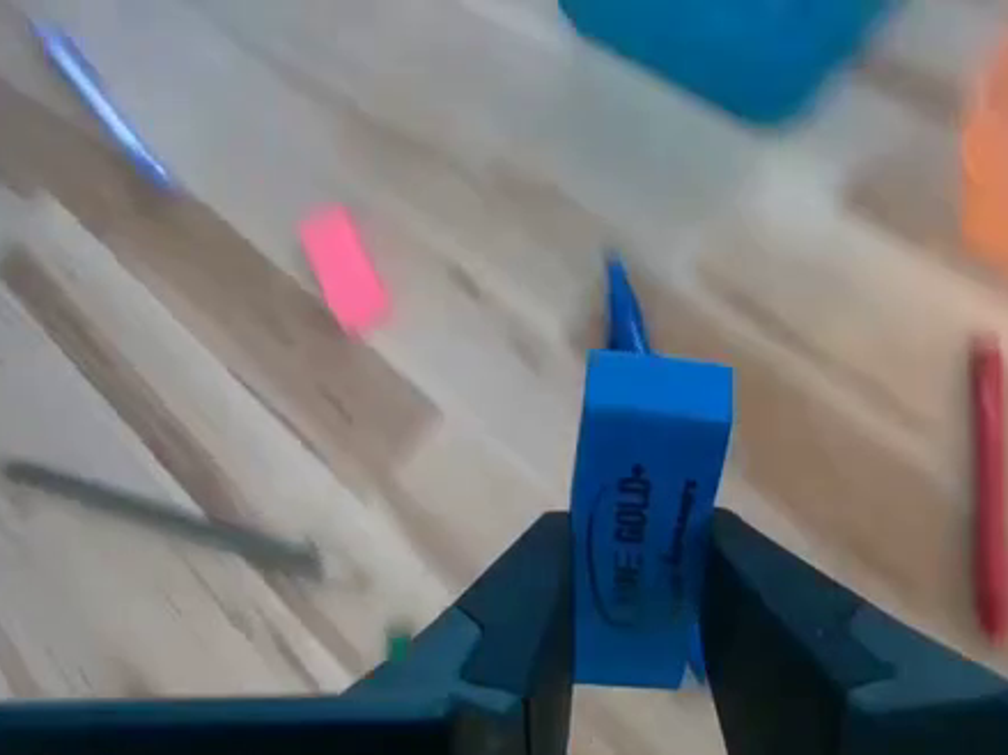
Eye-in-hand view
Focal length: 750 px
Question: For my lab report, what is the width of the blue eraser, in metres? Tell me briefly.
Answer: The true width of the blue eraser is 0.018m.

Question: Compare the blue eraser with the red crayon: which one is closer to the camera? Answer in a sentence.
Answer: For the blue eraser versus the red crayon, closer to the camera is the blue eraser.

